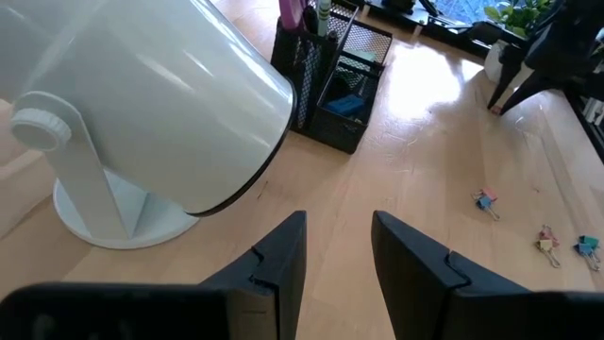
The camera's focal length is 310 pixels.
Query: How far off are the gripper fingertips from the white cylinder at (181, 97)? [millimetres]
Result: 86 millimetres
